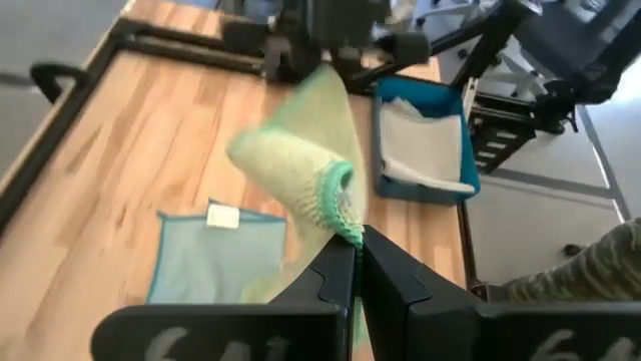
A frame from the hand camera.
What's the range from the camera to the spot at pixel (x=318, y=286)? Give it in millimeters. Estimated at 65mm.
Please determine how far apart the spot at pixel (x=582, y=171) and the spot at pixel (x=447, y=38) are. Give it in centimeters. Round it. Approximately 187cm.
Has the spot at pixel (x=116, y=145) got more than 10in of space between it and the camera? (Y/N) Y
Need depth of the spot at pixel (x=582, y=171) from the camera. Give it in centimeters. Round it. Approximately 192cm.
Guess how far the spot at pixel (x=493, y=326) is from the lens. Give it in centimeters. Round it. I'd say 4cm.
